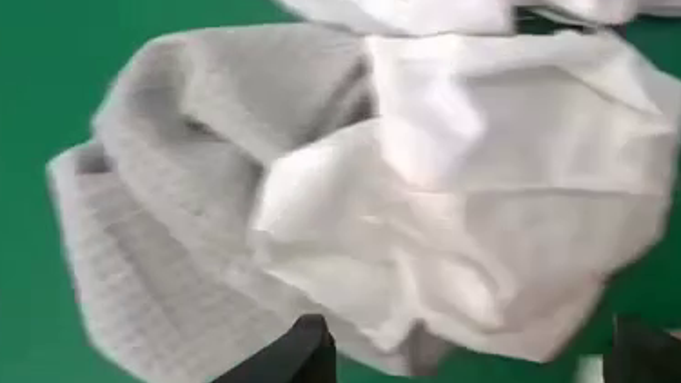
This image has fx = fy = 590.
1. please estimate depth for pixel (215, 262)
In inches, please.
10.6 inches
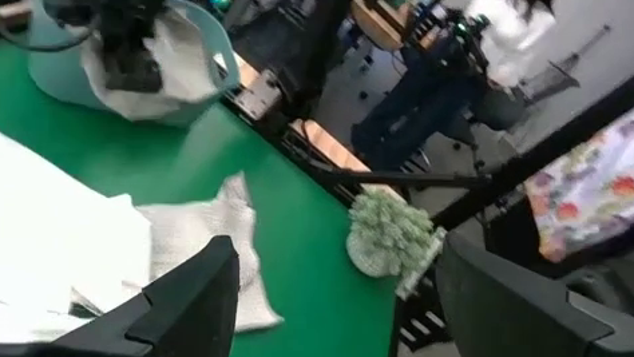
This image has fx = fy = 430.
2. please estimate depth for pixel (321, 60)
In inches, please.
27.7 inches
